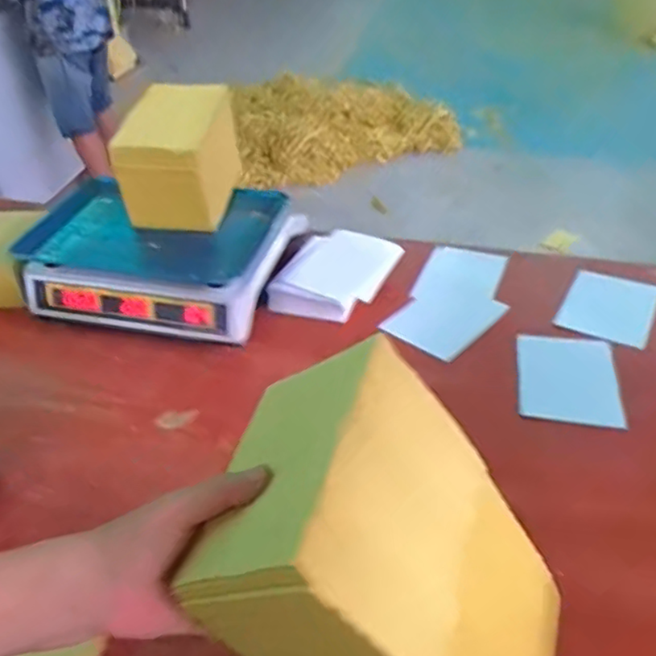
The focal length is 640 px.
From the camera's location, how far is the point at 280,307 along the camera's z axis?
883mm

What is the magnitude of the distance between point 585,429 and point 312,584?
0.496 metres

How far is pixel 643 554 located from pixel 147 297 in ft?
1.970

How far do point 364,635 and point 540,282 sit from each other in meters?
0.689

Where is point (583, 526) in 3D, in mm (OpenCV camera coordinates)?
(231, 180, 587)

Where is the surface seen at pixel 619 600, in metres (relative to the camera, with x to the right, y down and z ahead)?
(0.237, 0.223, 0.527)

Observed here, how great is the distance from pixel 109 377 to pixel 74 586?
0.481 meters

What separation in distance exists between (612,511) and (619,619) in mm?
115

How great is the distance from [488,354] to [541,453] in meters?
0.170

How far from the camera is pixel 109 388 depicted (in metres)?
0.788

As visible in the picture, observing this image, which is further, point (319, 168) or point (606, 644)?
point (319, 168)

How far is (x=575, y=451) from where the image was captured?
672 mm

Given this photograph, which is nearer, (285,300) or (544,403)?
(544,403)

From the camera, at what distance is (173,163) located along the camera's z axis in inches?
32.20

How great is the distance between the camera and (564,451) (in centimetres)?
67.1

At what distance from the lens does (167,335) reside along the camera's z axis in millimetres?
813

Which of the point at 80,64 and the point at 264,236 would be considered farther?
the point at 80,64

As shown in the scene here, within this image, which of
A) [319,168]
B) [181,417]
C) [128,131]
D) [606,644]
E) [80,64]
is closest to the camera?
[606,644]

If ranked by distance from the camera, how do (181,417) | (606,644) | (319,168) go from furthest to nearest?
(319,168)
(181,417)
(606,644)

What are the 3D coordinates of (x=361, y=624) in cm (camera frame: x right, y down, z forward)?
(1.6, 14.4, 30.7)

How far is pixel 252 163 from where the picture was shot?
2.798 metres

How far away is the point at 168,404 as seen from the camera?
76.0 centimetres

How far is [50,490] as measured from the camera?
65.7 centimetres
